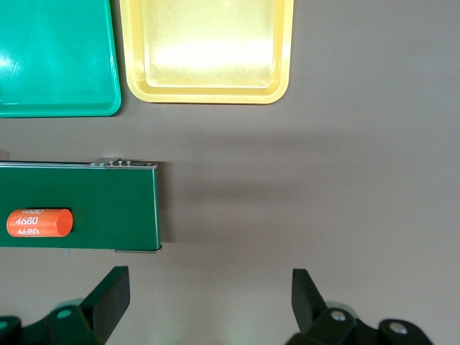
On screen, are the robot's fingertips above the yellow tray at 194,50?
no
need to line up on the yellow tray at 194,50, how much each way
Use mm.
left by 48, then up by 229
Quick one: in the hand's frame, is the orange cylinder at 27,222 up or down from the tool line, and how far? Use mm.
down by 49
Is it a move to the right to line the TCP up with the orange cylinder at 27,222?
no
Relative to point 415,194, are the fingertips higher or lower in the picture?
lower
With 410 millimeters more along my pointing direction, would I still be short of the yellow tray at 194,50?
no
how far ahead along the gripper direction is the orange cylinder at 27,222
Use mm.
272
